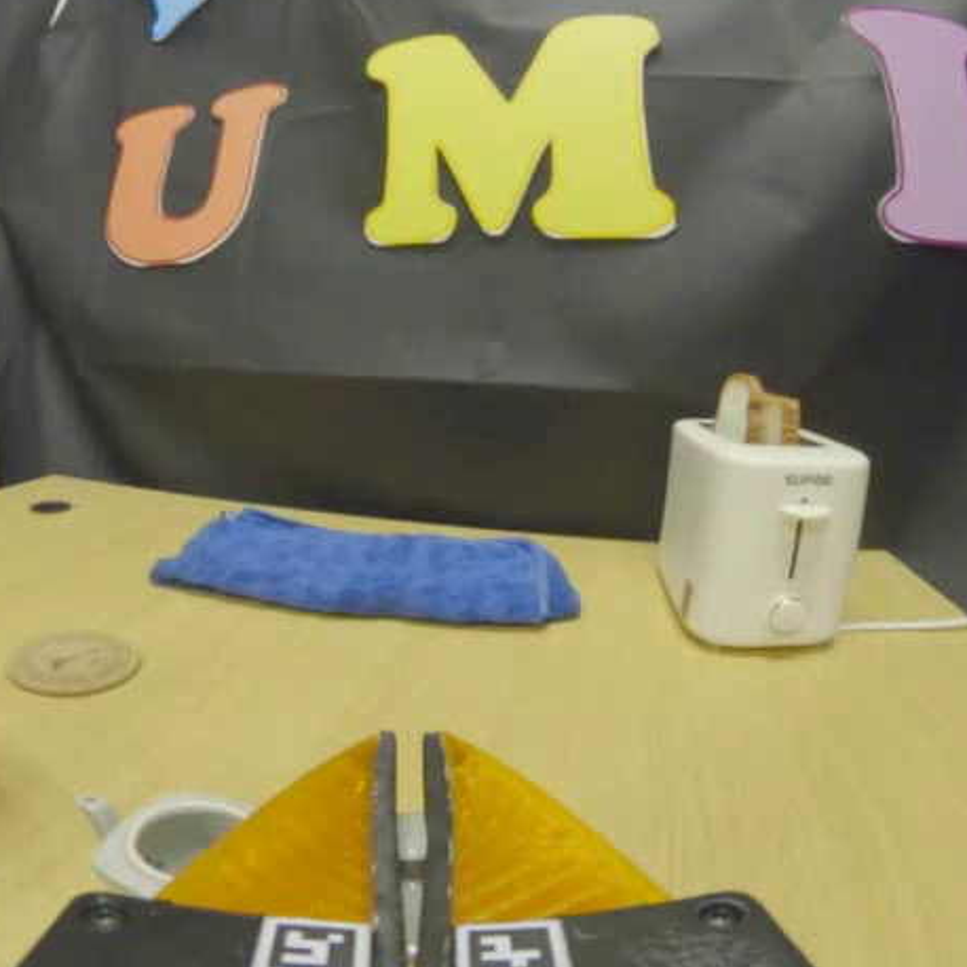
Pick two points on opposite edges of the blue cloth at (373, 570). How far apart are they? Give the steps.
True size ≈ 35.3 cm
Edge pixels: (180, 550), (575, 592)
Size in pixels = √((575 - 180)² + (592 - 550)²) = 397 px
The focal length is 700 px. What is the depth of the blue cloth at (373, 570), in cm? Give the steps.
Distance = focal length × true size / size in pixels = 700 × 35.3 / 397 = 62.2 cm
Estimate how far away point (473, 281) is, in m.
0.77
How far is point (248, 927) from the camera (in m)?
0.07
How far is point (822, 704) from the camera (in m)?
0.37
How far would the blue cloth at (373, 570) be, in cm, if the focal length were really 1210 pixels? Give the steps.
Distance = focal length × true size / size in pixels = 1210 × 35.3 / 397 = 107.6 cm
